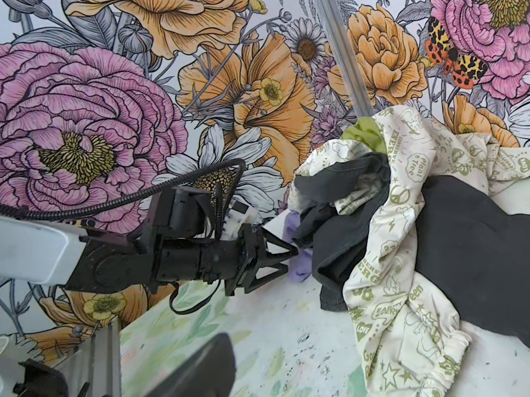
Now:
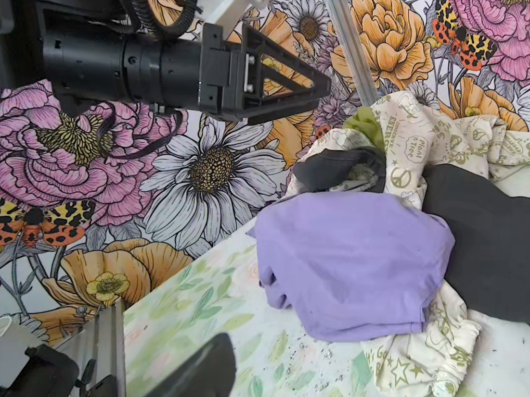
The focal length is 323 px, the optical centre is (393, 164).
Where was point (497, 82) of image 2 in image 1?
[488, 100]
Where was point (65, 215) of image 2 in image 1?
hidden
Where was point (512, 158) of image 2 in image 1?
[505, 173]
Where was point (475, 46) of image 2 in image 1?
[467, 66]
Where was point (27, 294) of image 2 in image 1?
[24, 314]
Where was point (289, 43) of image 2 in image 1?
[287, 64]
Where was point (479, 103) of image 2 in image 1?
[472, 120]
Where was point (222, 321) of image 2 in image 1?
hidden
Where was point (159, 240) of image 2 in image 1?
hidden
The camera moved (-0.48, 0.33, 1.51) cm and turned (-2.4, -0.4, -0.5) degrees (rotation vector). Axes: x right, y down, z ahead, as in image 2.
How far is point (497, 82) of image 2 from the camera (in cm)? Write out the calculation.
Same point in image 1: (488, 100)
Lens distortion: small
Corrected for the turn = (488, 100) rotated by (2.4, 0.4, 0.5) degrees = (492, 87)
Disparity in x = 492 - 497 = -5 px, too small to triangulate
Depth ≈ 62.9 cm
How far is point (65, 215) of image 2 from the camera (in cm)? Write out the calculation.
Same point in image 1: hidden, so can't triangulate
Depth ≈ 59.9 cm
